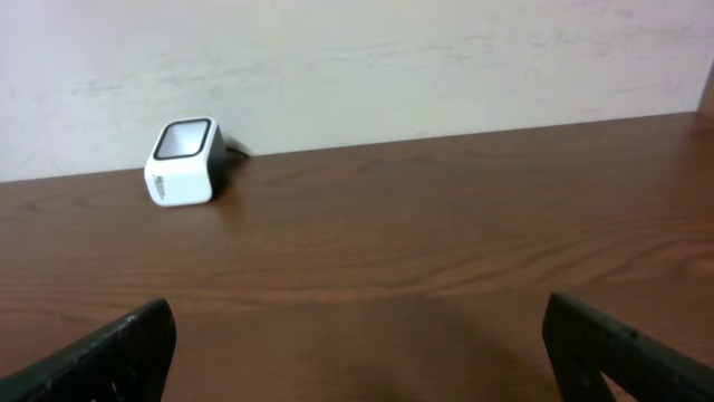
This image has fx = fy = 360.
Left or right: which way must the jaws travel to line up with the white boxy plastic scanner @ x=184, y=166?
left
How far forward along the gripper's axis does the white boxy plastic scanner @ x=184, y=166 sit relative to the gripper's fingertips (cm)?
36.8
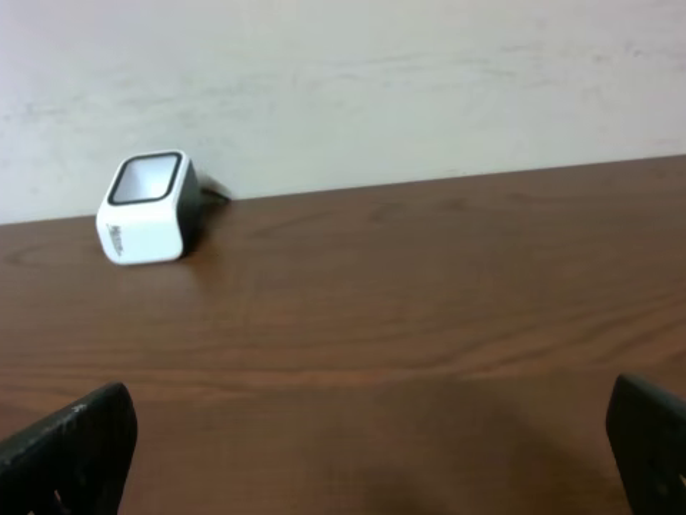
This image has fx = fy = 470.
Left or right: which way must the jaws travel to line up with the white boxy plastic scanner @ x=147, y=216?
left
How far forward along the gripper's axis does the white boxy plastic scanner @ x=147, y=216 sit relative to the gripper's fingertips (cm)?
36.6
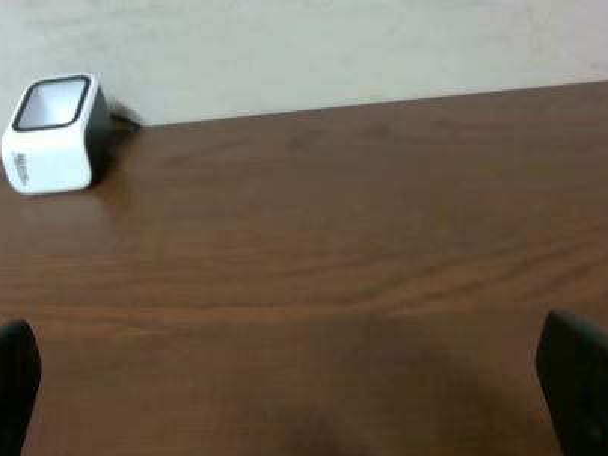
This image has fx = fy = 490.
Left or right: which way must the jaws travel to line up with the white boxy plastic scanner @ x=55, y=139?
left
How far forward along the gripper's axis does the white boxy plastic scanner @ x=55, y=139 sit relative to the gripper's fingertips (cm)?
37.0
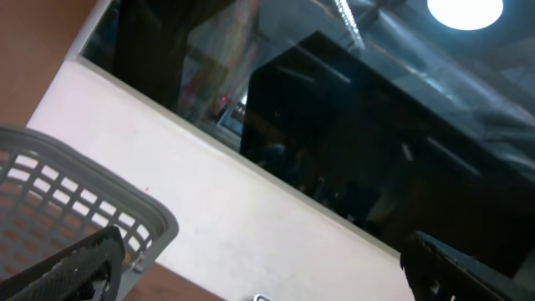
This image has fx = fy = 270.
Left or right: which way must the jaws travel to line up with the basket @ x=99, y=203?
left
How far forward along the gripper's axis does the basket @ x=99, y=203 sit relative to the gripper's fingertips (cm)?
27.4
